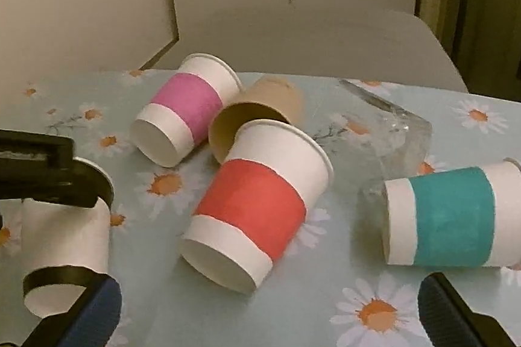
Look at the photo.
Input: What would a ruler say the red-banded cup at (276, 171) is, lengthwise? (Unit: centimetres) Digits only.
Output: 10.6
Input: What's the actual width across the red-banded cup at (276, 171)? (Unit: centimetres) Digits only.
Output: 5.8
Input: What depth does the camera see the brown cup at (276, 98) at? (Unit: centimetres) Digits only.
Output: 27.8
